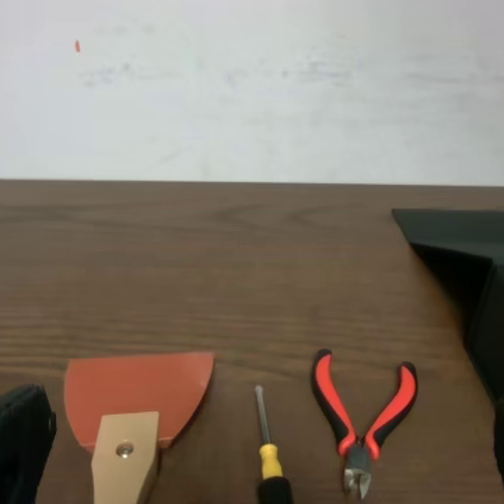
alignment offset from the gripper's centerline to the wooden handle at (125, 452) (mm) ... 86 to the left, 143 down
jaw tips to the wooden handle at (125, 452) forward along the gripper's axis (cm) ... 11.0
